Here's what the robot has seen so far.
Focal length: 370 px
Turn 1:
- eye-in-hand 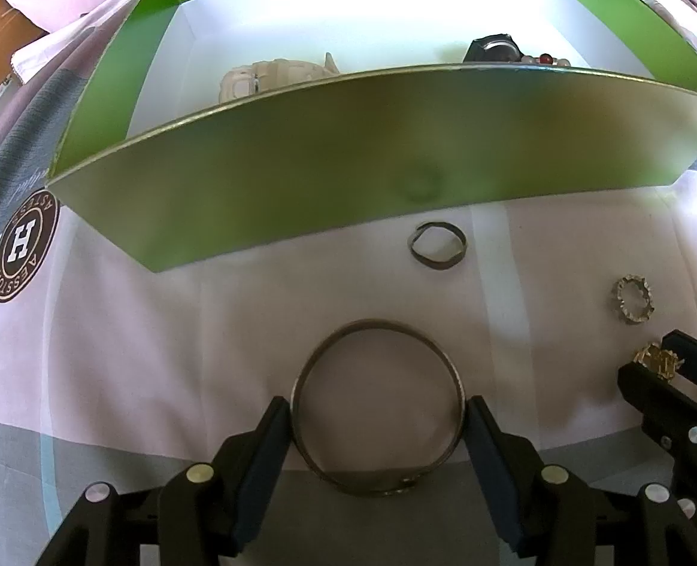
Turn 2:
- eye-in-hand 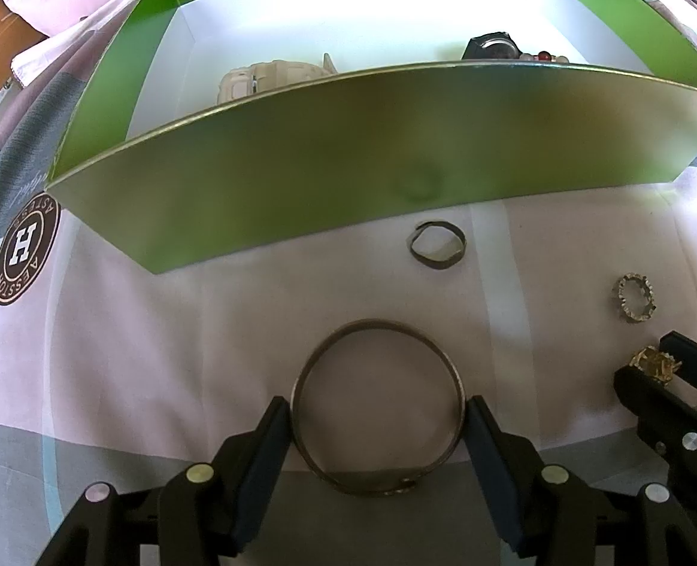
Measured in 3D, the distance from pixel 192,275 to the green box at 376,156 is 9.0 centimetres.
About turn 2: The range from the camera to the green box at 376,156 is 11.0 centimetres.
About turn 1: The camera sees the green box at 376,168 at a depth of 11.5 centimetres.
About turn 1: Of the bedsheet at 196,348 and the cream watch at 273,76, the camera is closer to the bedsheet.
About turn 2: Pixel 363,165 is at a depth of 11.3 centimetres.
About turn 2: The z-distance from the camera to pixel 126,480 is 11.6 centimetres.
